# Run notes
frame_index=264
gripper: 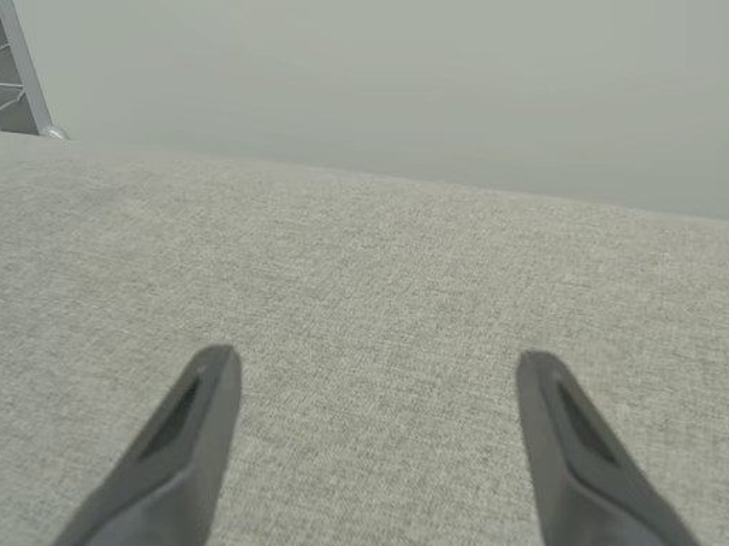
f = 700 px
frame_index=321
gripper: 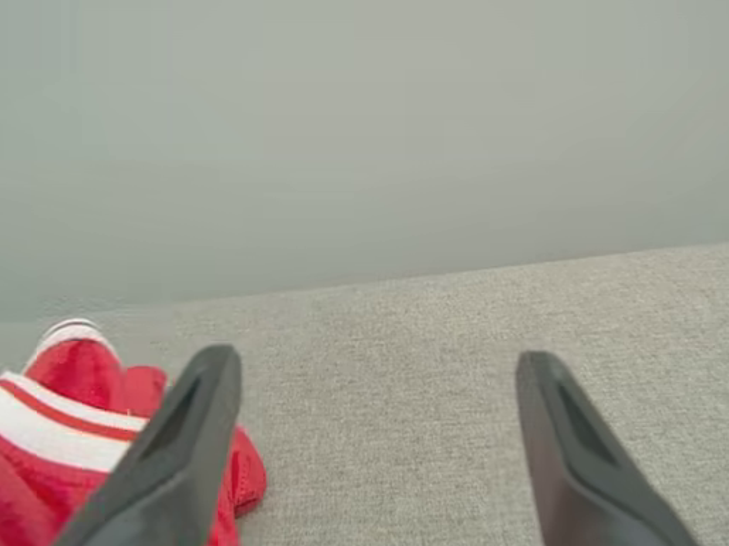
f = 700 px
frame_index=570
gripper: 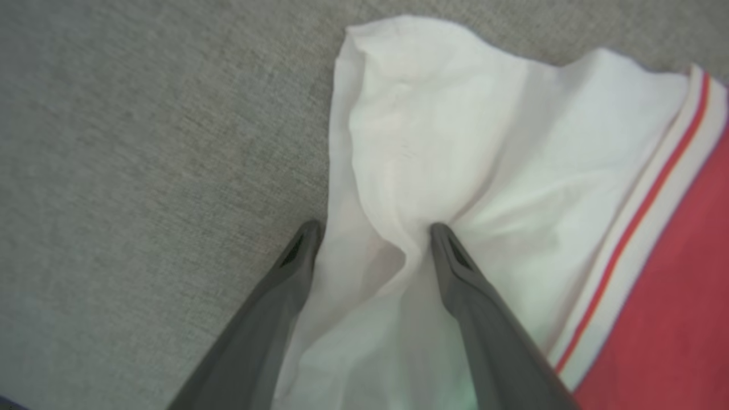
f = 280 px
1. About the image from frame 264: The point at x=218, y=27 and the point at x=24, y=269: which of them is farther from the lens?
The point at x=218, y=27.
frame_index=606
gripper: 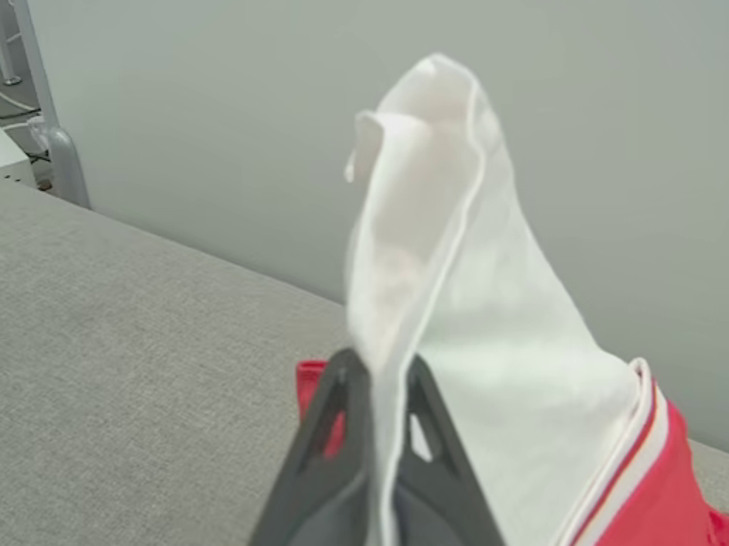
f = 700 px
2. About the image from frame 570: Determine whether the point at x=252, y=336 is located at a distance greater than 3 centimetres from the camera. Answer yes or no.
Yes.
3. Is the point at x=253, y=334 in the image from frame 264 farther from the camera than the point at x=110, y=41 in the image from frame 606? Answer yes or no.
No.
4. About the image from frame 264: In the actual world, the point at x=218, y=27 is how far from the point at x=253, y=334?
Approximately 41.8 centimetres.
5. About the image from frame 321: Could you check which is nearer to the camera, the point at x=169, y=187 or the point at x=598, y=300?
The point at x=598, y=300.
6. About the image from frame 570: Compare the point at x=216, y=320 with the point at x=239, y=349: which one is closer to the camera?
The point at x=239, y=349.
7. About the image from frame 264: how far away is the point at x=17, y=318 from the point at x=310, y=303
Approximately 9.3 centimetres.
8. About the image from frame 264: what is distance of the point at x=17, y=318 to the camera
Approximately 21.7 centimetres.
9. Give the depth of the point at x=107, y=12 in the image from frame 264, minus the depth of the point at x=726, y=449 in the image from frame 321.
35.5 centimetres.
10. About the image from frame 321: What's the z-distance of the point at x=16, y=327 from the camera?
Approximately 40.6 centimetres.
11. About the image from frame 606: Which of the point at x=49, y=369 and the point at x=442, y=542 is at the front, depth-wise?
The point at x=442, y=542.
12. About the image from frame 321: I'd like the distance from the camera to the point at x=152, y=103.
Approximately 53.4 centimetres.
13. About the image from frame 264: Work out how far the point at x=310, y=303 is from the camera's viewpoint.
Approximately 21.6 centimetres.
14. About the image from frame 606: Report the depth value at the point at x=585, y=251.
Approximately 52.3 centimetres.
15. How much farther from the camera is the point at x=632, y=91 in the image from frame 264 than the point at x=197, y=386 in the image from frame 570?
38.5 centimetres.
